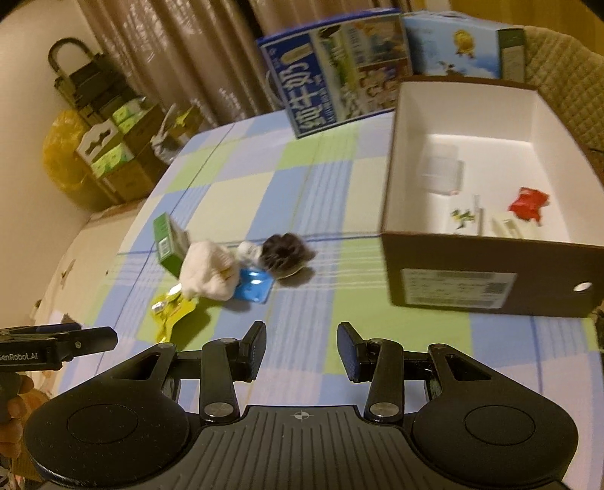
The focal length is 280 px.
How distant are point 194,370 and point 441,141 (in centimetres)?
50.0

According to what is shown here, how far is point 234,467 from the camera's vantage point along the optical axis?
4.0cm

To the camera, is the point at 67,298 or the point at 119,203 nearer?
the point at 67,298

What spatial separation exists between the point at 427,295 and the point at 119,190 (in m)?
1.521

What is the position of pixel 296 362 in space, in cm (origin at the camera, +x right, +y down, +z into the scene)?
(-0.5, 10.6, 28.5)

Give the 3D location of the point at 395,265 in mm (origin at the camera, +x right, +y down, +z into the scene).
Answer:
(78, 3, 227)

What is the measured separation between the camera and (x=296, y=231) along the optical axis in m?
0.402

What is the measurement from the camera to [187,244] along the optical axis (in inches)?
18.20

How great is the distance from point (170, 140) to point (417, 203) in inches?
47.98

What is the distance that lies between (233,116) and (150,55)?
75.6 centimetres

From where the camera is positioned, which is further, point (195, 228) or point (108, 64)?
point (108, 64)

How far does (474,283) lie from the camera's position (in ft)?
0.692

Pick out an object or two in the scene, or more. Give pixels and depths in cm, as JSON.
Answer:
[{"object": "red wrapper", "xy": [528, 202], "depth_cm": 27.2}]

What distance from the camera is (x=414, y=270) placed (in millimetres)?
225

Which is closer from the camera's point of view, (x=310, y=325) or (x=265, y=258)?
(x=310, y=325)

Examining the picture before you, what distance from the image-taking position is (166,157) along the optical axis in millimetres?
1158

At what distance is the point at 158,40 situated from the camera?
1.157 metres

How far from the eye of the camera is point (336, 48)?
408mm
